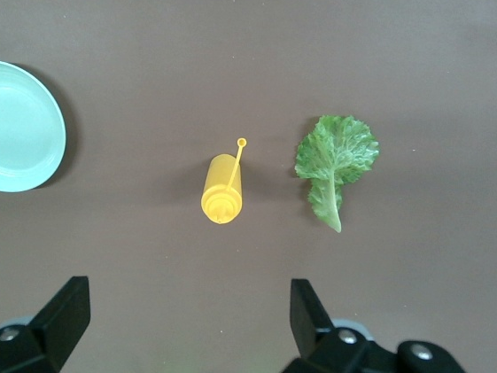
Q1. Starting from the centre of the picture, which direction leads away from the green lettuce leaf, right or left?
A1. Left

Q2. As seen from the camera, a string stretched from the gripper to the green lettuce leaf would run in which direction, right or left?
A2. Right

